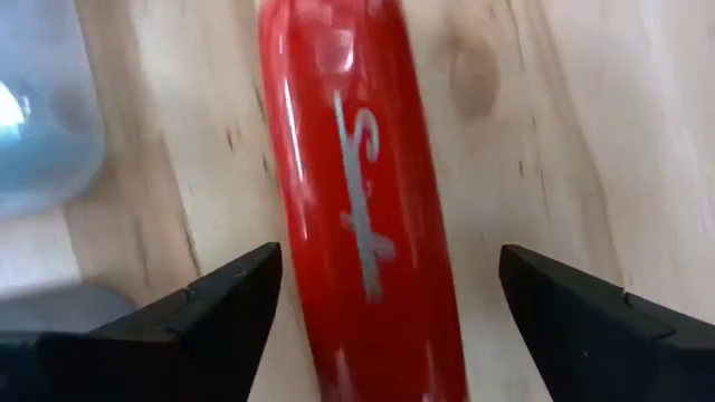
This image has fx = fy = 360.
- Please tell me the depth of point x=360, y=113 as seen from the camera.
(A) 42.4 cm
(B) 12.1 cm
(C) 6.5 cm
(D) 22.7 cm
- C
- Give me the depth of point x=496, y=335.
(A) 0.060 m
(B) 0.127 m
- B
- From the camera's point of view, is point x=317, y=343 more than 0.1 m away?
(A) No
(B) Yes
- A
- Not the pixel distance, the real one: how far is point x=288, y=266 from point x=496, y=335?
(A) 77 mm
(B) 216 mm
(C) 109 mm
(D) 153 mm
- A
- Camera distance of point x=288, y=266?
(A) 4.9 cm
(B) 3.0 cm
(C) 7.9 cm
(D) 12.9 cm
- D
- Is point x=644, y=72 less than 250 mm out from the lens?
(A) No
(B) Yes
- B
